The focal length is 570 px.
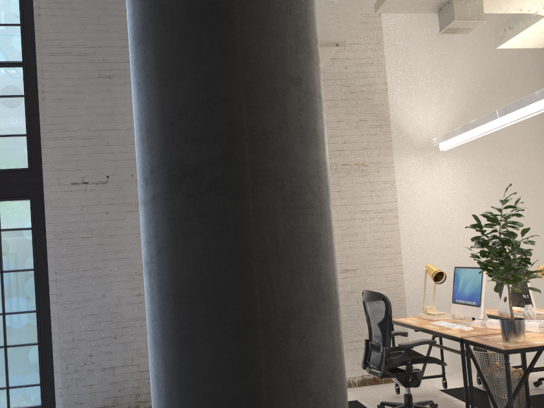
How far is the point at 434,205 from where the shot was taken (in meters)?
6.29

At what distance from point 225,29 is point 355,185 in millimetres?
4886

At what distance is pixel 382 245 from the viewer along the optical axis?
6.14 metres

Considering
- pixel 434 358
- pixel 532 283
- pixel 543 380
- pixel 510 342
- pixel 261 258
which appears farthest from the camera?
pixel 532 283

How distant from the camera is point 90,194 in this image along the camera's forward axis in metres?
5.64

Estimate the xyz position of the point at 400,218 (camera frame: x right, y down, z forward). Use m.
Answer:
(1.39, 0.15, 6.20)

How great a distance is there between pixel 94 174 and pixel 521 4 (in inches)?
157

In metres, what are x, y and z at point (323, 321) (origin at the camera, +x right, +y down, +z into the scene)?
(0.13, 0.29, 1.40)

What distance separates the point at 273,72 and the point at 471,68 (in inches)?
225

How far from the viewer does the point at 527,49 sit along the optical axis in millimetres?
6679

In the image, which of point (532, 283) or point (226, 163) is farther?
point (532, 283)

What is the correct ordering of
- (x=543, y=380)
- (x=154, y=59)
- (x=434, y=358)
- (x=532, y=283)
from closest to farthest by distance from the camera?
(x=154, y=59) < (x=434, y=358) < (x=543, y=380) < (x=532, y=283)

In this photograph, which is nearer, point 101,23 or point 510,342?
point 510,342

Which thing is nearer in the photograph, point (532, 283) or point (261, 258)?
point (261, 258)

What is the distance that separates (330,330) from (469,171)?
17.8 feet

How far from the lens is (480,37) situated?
6585 mm

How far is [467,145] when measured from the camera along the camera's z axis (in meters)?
6.43

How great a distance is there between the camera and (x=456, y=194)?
250 inches

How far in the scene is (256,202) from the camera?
52.8 inches

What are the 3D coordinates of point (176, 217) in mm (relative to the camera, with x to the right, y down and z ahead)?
(-227, 33, 1367)

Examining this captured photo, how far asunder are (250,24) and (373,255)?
496 centimetres

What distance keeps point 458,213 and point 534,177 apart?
1027 mm

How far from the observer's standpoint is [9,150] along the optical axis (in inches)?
230
